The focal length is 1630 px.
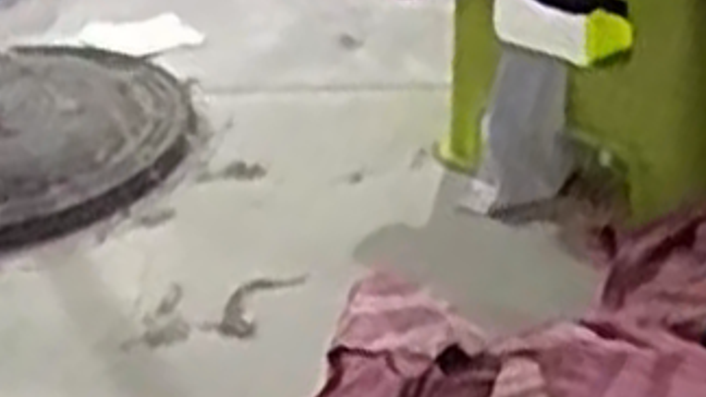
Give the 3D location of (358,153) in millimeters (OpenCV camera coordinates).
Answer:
(5, -42, 1539)

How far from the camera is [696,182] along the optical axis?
1.300 m

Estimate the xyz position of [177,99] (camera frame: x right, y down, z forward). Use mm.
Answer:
(-174, -98, 1653)

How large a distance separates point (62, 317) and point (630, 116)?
49.5 centimetres

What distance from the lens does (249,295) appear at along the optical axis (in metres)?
1.353

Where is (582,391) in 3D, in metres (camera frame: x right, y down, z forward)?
(0.116, 0.097, 0.815)

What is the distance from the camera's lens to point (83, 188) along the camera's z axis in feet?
4.918

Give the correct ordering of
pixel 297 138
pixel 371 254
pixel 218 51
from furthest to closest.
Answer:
pixel 218 51 > pixel 297 138 > pixel 371 254

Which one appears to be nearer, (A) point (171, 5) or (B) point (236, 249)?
(B) point (236, 249)

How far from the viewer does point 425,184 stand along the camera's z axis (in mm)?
1493

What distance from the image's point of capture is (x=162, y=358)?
1.288m

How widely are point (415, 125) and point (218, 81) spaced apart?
0.254 m

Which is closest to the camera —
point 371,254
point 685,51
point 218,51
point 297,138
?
point 685,51

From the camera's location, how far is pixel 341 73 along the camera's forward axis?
169.8cm

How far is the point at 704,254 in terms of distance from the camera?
1223 mm

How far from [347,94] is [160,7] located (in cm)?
36.6

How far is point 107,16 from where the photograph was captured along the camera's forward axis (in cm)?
192.2

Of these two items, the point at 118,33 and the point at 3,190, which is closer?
the point at 3,190

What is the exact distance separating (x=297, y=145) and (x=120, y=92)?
8.00 inches

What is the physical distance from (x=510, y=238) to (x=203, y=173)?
0.312m

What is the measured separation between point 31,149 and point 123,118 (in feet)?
0.363

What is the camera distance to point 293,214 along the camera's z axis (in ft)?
4.931

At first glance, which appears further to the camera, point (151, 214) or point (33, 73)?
point (33, 73)
